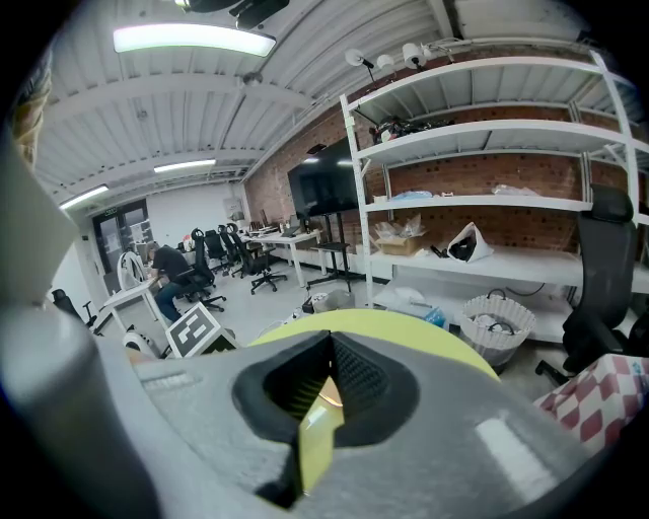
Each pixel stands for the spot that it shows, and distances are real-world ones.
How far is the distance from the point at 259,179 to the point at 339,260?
120.88 inches

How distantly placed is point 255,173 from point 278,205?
1.462m

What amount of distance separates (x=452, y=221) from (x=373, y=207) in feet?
2.929

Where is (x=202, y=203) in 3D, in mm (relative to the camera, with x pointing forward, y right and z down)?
(3592, -3638, -1488)

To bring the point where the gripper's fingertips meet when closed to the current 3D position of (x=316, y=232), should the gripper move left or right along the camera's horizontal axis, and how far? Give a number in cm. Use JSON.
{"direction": "left", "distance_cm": 16.2}

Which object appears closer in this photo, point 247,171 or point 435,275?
point 435,275

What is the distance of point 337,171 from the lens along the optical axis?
146.7 cm

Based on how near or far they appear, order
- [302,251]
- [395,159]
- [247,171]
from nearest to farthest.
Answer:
[395,159], [302,251], [247,171]

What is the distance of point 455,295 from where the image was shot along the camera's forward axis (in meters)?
1.138

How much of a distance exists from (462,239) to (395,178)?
3.162 ft

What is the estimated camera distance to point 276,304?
76.16 inches

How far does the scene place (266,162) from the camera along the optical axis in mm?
3155

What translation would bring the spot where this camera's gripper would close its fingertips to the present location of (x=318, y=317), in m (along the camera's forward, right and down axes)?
(0.355, -0.020, 0.148)

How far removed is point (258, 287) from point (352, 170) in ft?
7.530

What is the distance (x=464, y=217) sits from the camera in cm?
116.2

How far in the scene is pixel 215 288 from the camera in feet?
8.679

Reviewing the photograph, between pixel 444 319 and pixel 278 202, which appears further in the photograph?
pixel 278 202

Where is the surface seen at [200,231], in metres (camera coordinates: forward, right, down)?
(1.860, -1.875, -0.336)

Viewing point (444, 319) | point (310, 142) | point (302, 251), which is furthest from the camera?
point (302, 251)

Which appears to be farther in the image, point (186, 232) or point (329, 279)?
point (186, 232)

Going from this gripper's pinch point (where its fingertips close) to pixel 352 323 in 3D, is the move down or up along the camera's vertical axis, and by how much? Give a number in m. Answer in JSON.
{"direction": "down", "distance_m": 0.145}

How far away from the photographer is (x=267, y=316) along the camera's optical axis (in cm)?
169.6

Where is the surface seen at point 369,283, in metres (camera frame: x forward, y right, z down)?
(1.394, 0.395, 0.272)

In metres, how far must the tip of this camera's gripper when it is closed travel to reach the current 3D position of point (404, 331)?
0.337

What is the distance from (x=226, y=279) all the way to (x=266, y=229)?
144.7 centimetres

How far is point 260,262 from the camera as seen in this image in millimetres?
2256

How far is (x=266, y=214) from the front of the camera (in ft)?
12.371
